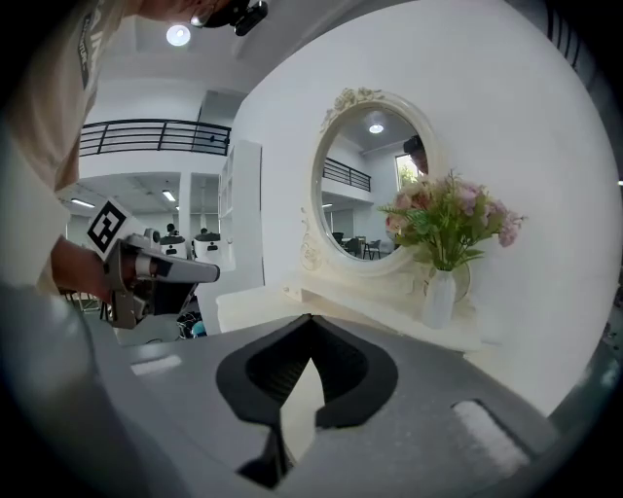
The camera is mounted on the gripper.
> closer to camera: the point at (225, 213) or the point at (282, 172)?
the point at (282, 172)
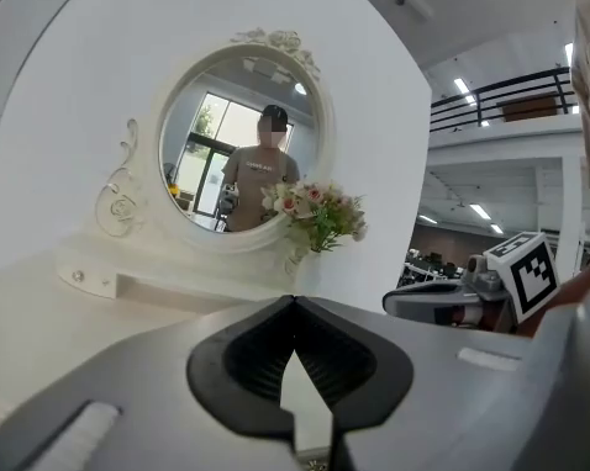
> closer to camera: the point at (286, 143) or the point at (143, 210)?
the point at (143, 210)
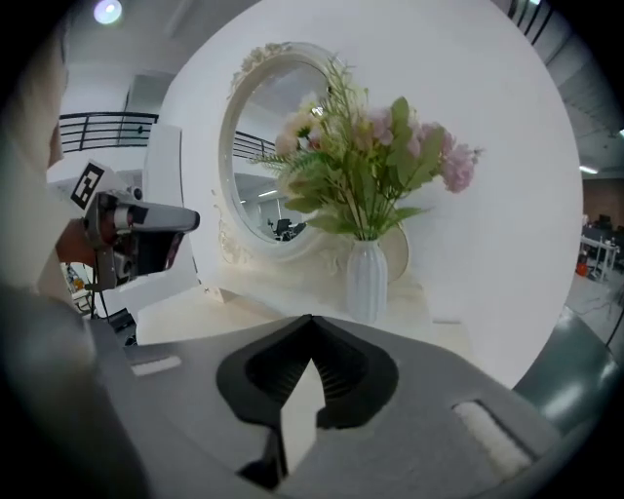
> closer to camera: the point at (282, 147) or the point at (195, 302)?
the point at (282, 147)
